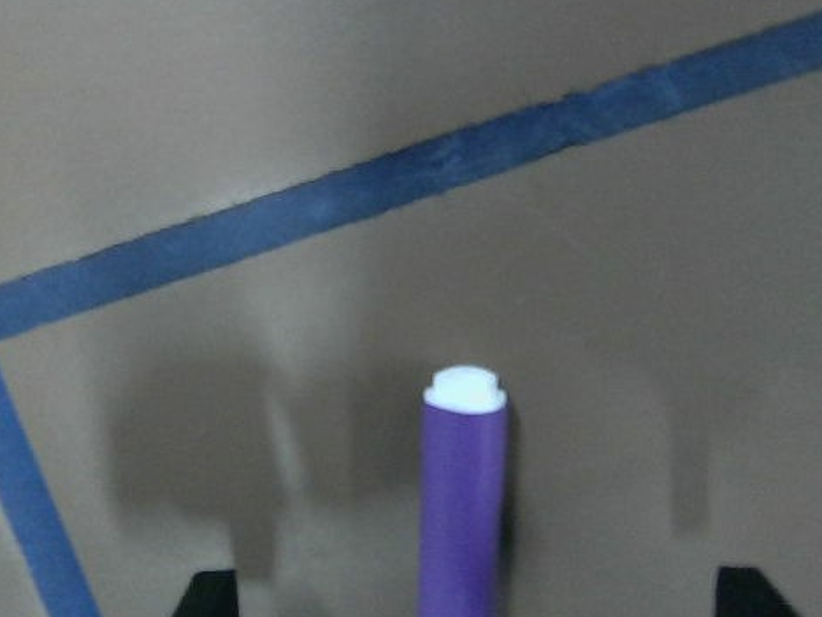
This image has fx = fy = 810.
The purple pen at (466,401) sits 3.9 cm from the gripper's fingertips.
